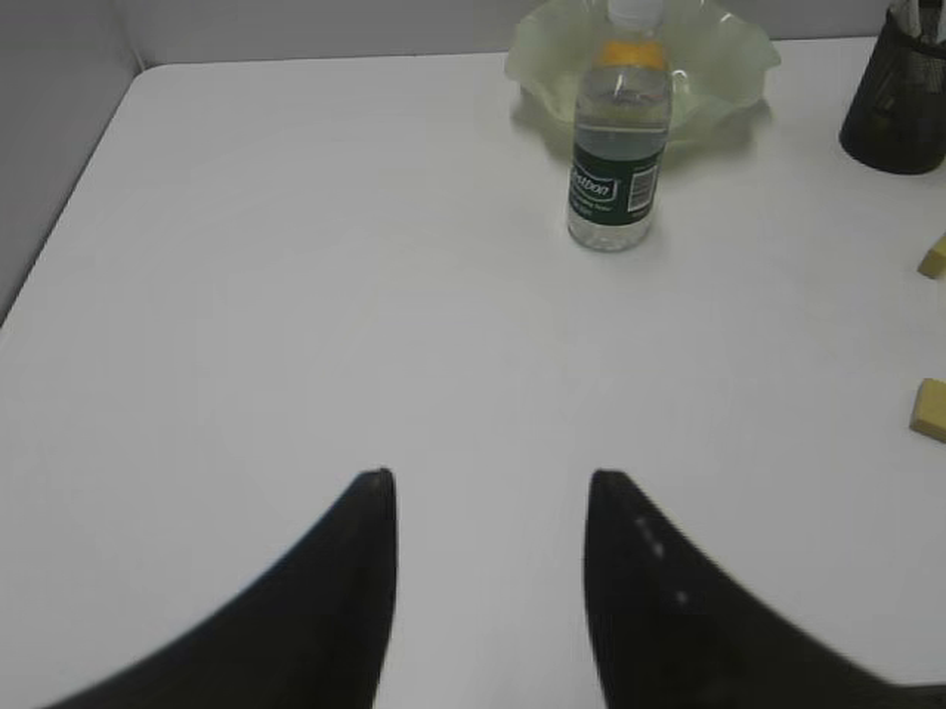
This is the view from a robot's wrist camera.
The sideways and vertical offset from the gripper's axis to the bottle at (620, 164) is 8.6 cm right and 0.6 cm up.
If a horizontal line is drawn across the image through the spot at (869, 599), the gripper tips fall above it.
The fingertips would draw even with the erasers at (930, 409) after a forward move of 25.8 cm.
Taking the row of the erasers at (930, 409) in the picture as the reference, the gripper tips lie below it.
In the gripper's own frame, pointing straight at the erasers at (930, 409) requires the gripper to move down.
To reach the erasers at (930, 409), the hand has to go right.
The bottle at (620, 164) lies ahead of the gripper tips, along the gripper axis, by 35.6 cm.
